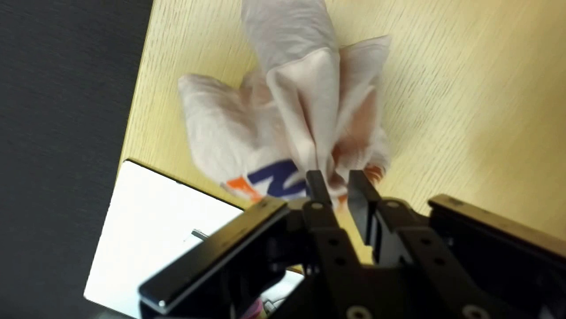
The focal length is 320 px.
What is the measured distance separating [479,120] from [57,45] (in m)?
1.439

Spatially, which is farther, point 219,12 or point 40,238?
point 40,238

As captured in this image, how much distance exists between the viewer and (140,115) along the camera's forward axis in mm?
452

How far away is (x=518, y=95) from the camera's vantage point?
41.1cm

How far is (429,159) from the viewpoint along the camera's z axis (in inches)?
17.73

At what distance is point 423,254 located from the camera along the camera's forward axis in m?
0.089

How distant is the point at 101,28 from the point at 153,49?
1002mm

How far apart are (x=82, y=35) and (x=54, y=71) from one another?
7.79 inches

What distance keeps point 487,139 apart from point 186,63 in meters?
0.411

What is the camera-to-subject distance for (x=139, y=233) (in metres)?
0.519

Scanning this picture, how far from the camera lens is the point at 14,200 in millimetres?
1490

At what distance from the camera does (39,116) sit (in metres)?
1.343

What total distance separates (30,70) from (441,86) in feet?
4.932

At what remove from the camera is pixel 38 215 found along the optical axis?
1.514 metres

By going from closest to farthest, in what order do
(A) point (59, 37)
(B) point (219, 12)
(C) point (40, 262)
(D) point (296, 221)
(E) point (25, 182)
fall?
1. (D) point (296, 221)
2. (B) point (219, 12)
3. (A) point (59, 37)
4. (E) point (25, 182)
5. (C) point (40, 262)

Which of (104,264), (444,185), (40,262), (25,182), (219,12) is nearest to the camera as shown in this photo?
(219,12)

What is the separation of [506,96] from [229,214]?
16.08 inches

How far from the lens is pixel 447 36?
0.392 metres

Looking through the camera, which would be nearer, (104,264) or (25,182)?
(104,264)

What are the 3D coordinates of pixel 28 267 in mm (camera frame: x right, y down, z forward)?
(-1283, 543, 1638)

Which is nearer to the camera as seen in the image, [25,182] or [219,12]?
[219,12]

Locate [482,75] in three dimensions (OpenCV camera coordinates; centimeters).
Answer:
(25.0, -10.5, 40.5)

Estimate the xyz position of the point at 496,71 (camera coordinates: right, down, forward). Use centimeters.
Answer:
(26.6, -11.0, 40.2)
